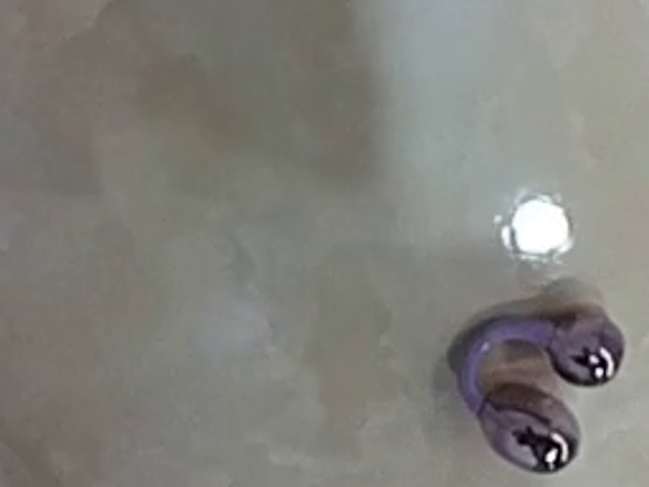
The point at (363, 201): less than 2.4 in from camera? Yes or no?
No
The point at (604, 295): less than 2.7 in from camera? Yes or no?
No
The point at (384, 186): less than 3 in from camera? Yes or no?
No
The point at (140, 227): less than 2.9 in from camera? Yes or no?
No
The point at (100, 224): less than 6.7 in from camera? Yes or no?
Yes
